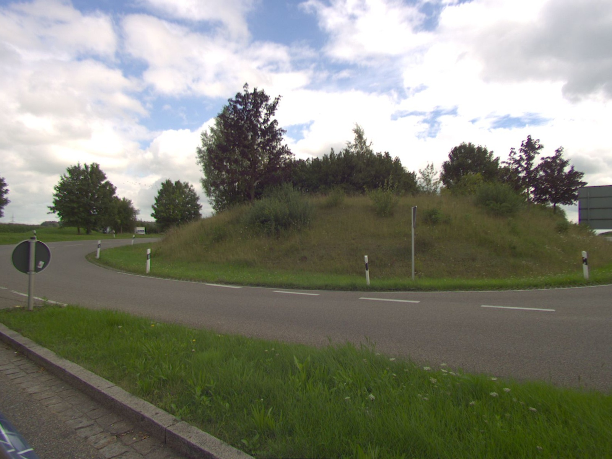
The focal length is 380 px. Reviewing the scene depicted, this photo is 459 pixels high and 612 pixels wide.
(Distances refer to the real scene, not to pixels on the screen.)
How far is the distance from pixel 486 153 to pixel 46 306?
47676 millimetres

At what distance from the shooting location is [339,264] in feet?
55.5

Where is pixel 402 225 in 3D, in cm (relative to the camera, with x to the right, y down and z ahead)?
(506, -18, 2005)

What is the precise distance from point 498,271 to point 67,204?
189 ft

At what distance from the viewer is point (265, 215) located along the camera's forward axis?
20.5m

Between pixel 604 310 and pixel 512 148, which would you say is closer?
pixel 604 310

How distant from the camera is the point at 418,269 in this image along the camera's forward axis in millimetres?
16001

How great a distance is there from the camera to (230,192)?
35008 millimetres

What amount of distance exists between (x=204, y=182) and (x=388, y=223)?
19.7 metres

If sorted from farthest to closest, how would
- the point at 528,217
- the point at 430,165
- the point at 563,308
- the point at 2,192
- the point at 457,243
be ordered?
the point at 2,192
the point at 430,165
the point at 528,217
the point at 457,243
the point at 563,308

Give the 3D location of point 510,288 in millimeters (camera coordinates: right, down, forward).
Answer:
(6573, 1832, 12452)

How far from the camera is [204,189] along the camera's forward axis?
35.6 metres

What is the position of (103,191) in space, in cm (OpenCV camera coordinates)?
(-3116, -577, 5795)

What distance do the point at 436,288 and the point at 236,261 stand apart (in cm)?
991

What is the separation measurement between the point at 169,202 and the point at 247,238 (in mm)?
59020

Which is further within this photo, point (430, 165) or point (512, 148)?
point (430, 165)

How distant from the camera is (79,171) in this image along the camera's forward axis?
57.3m

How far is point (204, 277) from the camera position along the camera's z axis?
1557 cm

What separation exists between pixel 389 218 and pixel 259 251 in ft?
23.8

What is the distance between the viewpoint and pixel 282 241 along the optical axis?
1985 centimetres

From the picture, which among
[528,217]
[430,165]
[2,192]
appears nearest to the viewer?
[528,217]

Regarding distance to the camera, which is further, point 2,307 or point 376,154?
point 376,154

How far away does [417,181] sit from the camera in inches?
1384
